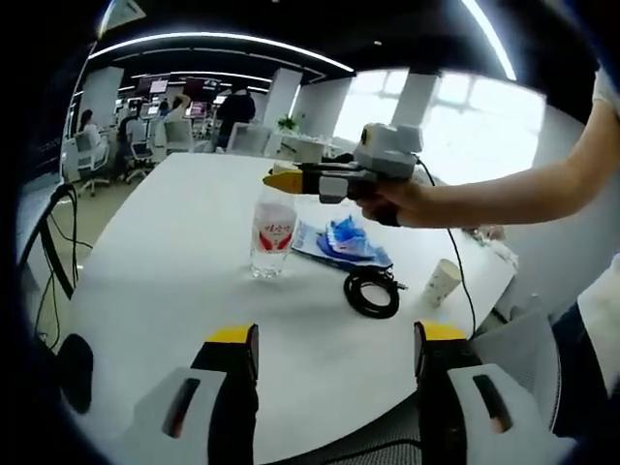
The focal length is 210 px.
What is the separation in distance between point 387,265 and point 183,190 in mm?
583

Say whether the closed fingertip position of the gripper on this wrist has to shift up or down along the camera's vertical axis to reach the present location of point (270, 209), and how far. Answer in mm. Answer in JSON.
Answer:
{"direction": "up", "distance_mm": 87}

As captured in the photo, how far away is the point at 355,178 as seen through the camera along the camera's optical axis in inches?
8.94

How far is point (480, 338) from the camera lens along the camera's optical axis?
29.2 cm

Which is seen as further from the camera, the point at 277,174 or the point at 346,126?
the point at 346,126

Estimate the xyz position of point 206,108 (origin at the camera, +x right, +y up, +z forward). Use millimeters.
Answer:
(-1946, 2066, 2313)

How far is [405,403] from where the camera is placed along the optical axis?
0.609 feet

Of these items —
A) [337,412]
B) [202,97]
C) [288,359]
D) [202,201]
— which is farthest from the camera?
[202,97]

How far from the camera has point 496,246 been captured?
42.05 inches

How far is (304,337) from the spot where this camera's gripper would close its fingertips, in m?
0.15

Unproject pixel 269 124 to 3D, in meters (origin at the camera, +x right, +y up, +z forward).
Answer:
(-1.681, 3.198, 4.933)

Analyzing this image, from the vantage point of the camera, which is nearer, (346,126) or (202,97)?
(202,97)

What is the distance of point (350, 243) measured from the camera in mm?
418

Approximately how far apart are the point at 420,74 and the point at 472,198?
11.975ft

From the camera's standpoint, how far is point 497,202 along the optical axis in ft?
0.69

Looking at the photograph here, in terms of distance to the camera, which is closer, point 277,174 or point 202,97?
point 277,174

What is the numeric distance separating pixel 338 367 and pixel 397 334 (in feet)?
0.40

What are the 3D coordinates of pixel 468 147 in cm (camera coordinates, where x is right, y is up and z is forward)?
(179.9, 118.1, 202.3)

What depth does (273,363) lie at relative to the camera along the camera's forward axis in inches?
7.84

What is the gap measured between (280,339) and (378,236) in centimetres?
43.2

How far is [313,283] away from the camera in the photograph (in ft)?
1.12

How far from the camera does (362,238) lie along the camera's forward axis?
416 mm

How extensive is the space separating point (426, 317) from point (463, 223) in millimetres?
197

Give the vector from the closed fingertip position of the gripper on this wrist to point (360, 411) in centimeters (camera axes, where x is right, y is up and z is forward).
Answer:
(3.8, -14.5, 4.5)

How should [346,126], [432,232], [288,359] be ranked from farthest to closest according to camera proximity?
[346,126]
[432,232]
[288,359]

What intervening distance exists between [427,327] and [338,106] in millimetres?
5241

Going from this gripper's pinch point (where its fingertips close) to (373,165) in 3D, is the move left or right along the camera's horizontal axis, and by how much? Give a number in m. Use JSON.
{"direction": "right", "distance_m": 0.055}
